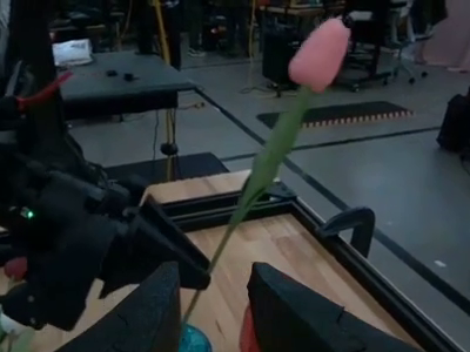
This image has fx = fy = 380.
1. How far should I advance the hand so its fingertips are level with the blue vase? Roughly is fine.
168 mm.
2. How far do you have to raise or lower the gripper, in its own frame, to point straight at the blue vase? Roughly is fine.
169 mm down.
